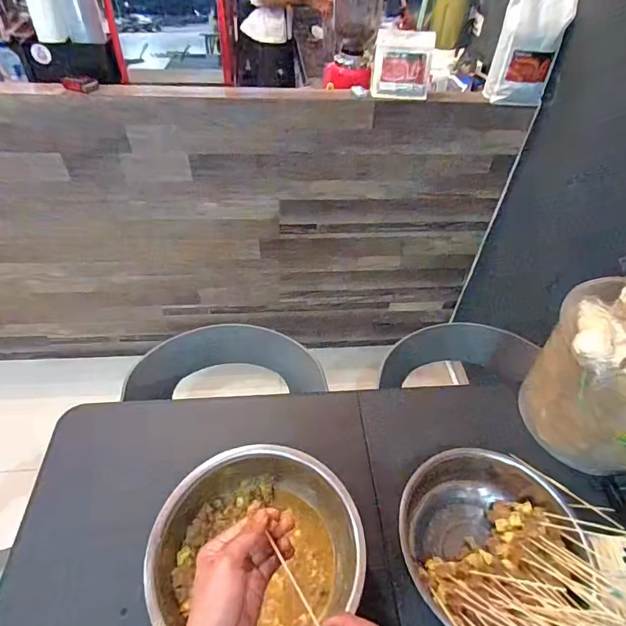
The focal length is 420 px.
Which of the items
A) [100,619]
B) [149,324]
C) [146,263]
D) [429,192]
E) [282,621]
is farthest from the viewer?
[149,324]

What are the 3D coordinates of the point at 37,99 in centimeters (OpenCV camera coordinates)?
(-74.9, -57.8, 115.1)

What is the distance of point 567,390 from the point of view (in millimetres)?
753

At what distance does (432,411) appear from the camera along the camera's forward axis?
39.20 inches

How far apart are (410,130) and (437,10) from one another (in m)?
0.617

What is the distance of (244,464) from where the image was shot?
0.748 meters

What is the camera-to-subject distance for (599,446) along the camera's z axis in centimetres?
72.1

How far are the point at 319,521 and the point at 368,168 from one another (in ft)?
3.407

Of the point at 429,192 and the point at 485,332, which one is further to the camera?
the point at 429,192

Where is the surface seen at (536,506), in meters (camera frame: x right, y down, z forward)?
(0.372, 0.322, 0.705)

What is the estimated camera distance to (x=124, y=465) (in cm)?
87.0

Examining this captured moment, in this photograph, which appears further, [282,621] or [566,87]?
[566,87]

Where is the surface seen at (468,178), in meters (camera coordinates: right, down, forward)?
(0.502, -0.433, 1.366)

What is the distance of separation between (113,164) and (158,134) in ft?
0.568

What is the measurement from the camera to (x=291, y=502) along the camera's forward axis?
0.719 meters

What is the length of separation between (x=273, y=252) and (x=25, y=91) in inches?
32.74

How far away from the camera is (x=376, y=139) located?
50.09 inches

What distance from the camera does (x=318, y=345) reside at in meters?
1.794

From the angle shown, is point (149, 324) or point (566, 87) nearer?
point (566, 87)

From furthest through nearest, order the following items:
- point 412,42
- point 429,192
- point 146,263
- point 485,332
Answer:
point 146,263, point 429,192, point 412,42, point 485,332

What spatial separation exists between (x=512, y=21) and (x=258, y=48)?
1.838 m

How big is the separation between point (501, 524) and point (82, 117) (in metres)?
1.402

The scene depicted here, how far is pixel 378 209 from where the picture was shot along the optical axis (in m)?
1.456
